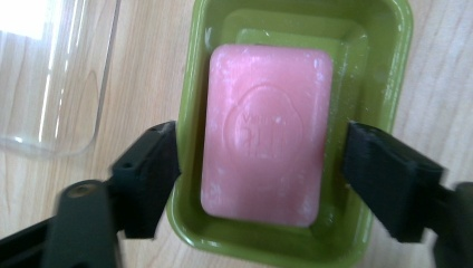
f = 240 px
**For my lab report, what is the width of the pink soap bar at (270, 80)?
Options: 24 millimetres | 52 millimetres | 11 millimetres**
52 millimetres

